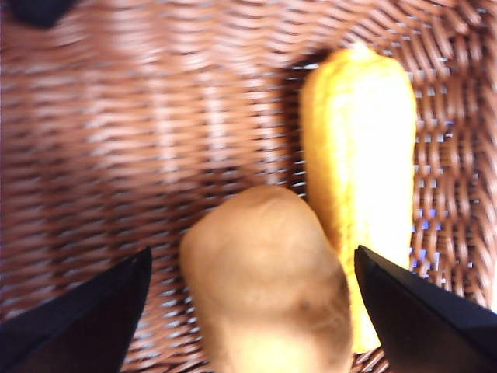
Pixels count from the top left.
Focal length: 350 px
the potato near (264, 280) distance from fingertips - 15 millimeters
